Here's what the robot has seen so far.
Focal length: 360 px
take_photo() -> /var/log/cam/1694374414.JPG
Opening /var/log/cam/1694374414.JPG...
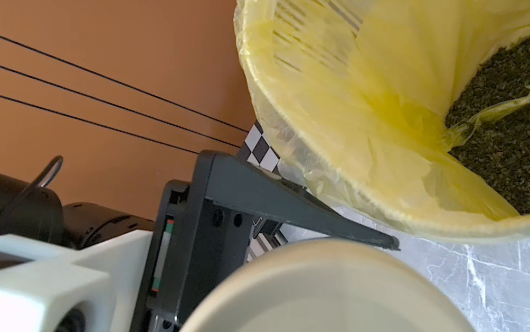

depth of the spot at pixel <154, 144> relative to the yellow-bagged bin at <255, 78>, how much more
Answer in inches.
approx. 17.9 inches

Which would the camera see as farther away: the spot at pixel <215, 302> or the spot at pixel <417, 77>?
the spot at pixel <417, 77>

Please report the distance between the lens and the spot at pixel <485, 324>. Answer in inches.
approx. 13.5 inches

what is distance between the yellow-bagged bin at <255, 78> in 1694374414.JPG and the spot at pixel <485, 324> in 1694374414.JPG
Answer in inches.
approx. 13.5 inches

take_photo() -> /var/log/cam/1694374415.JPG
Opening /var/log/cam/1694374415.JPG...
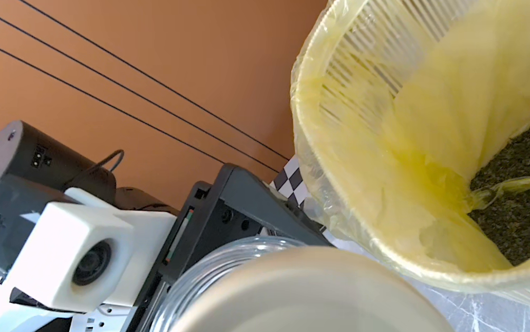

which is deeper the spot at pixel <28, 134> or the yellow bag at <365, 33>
the yellow bag at <365, 33>

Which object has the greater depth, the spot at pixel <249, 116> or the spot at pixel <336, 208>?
the spot at pixel <249, 116>

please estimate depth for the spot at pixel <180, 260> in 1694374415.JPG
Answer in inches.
approx. 7.6 inches

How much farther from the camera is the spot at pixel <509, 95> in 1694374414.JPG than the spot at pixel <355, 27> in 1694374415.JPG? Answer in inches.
2.4 inches

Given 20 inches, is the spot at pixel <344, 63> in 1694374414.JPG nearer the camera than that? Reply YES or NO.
YES

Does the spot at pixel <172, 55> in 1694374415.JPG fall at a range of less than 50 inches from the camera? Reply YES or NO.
YES

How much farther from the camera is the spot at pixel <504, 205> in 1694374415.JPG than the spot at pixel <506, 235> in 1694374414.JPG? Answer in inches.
10.6 inches

